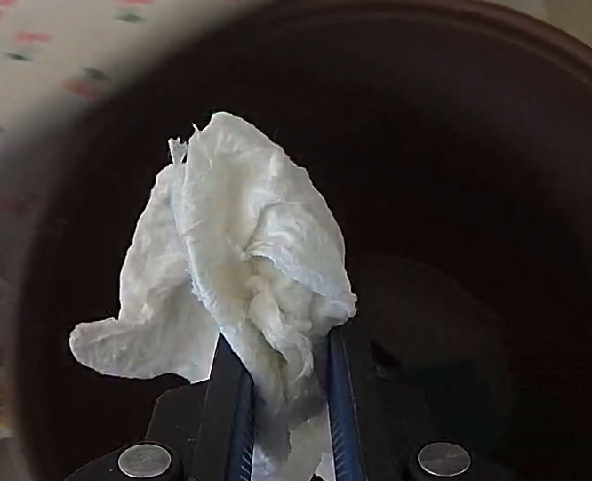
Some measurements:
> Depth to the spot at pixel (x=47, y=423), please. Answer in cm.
Approx. 19.8 cm
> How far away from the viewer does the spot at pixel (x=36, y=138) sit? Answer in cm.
Approx. 19.7 cm
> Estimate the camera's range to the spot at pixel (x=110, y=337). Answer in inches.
Approx. 4.9 in
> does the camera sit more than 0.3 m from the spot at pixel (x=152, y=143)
No
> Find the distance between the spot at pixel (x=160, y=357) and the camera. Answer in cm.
Approx. 12.9 cm
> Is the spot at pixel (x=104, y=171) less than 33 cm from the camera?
Yes
